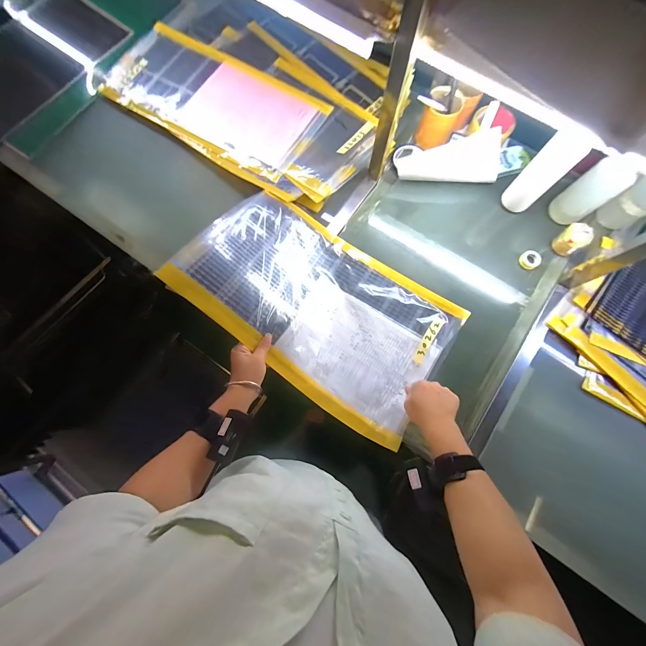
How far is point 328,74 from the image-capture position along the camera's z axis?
0.759 m

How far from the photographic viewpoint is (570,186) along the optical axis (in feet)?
2.054

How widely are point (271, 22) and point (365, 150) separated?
1.572 feet

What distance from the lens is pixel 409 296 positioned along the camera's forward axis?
0.640 metres

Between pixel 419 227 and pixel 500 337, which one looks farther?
pixel 419 227

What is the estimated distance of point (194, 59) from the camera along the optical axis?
77.2 cm

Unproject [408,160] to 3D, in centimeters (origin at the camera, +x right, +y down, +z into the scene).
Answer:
(19.6, -37.4, 67.0)

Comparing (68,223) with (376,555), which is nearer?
(376,555)

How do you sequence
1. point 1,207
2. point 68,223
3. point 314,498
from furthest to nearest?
point 68,223 > point 1,207 > point 314,498

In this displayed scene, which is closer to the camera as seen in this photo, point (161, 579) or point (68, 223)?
point (161, 579)

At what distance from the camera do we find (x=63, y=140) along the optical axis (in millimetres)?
694

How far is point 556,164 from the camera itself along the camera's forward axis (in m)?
0.570

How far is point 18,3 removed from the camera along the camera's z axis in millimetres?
896

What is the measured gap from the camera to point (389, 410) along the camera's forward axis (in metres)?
0.583

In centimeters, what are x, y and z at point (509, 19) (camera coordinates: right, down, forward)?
(26.5, -43.3, 41.5)

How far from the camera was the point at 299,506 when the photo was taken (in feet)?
0.853

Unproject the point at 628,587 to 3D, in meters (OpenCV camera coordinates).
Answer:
(0.758, 0.656, 0.724)

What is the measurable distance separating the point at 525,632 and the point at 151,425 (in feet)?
4.059

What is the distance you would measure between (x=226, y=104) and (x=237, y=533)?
89.9 cm

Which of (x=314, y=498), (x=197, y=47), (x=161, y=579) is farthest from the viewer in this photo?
(x=197, y=47)

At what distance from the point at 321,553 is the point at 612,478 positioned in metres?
0.872

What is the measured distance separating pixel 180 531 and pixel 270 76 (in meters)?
0.974

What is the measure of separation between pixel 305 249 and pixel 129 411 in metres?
0.961
